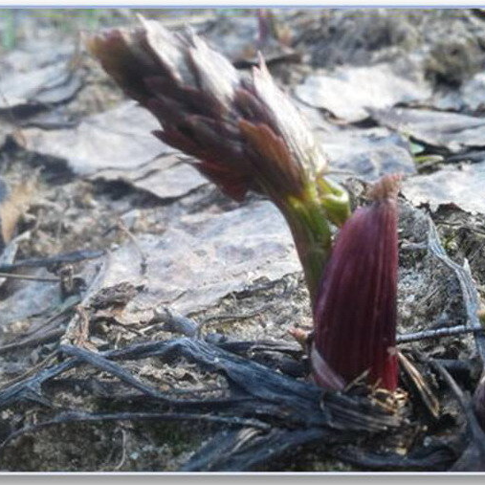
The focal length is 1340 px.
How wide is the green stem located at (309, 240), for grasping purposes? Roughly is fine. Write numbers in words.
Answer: Seven millimetres
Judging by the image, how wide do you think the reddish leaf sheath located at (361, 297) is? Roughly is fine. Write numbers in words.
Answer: Fourteen millimetres
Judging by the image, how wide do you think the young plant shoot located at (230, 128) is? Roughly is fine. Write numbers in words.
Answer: Twenty-one millimetres
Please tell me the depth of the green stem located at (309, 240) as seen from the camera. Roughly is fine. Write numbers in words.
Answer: Two hundred fifty-two millimetres
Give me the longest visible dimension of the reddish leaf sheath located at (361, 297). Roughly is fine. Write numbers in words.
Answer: Forty millimetres
